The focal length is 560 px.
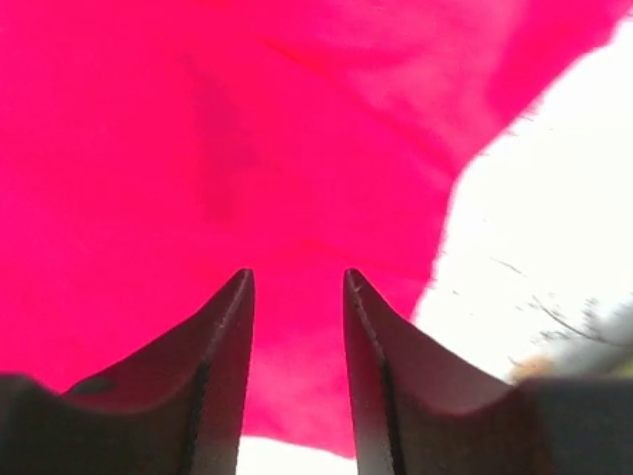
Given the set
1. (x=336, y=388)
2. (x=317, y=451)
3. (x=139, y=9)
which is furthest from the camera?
(x=317, y=451)

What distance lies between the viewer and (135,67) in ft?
0.488

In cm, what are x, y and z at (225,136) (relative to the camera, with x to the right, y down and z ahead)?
(-2.7, -3.0, 16.4)

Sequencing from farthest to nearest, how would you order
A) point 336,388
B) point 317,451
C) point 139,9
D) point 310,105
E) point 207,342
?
1. point 317,451
2. point 336,388
3. point 310,105
4. point 139,9
5. point 207,342

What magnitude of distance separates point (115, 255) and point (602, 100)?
0.173 metres

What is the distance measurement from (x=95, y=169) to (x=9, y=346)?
6.8 cm

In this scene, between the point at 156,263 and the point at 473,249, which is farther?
the point at 473,249

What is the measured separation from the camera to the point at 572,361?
0.860 feet

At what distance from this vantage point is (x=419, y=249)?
204mm

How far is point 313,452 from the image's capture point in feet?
0.810

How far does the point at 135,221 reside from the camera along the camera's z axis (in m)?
0.170

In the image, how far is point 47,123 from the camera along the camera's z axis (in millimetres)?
150

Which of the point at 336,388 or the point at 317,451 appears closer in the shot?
the point at 336,388

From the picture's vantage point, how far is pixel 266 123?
0.165 meters

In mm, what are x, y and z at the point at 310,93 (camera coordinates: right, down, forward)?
(-2, -43, 167)

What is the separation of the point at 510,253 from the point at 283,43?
0.122 metres

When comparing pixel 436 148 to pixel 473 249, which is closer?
pixel 436 148

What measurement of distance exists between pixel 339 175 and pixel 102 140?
0.238ft

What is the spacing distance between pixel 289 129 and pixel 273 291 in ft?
0.188

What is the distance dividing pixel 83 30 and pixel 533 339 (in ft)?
0.697

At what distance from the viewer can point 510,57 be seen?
0.572 feet

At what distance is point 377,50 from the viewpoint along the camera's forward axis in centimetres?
16.4

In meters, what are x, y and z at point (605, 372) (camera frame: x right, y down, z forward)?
(0.137, 0.064, 0.271)
